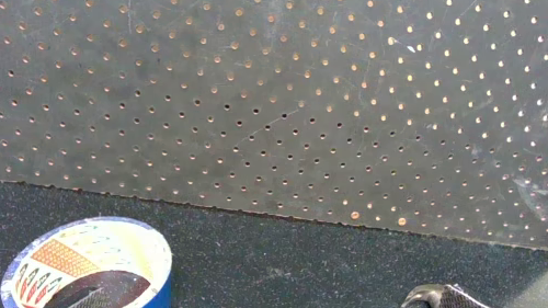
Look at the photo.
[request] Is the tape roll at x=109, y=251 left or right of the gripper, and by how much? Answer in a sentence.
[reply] The off-center distance of the tape roll from the gripper centerline is 12.1 cm to the left.
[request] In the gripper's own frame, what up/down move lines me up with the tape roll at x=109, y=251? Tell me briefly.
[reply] Move the gripper 9.1 cm down.
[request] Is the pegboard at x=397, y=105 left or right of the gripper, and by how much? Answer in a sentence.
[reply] The off-center distance of the pegboard from the gripper centerline is 10.7 cm to the right.
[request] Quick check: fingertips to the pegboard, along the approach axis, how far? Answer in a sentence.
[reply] Counting only the direction the gripper points, the pegboard is ahead of the jaw tips by 24.8 cm.
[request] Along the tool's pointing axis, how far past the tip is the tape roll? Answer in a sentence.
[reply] Along where the gripper points, the separation between its tips and the tape roll is 12.6 cm.
